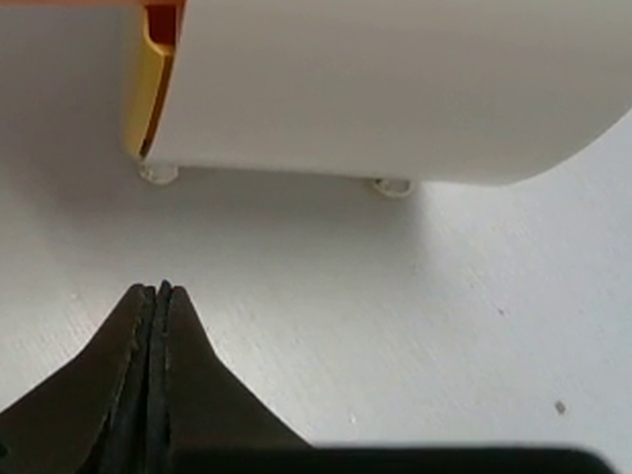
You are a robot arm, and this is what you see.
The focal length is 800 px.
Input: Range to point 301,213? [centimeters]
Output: 43.0
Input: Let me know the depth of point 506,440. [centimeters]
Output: 42.2
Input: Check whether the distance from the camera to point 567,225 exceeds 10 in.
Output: yes
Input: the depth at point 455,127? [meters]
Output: 0.297
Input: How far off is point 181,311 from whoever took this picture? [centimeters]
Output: 13.1
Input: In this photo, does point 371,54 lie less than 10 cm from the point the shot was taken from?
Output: no
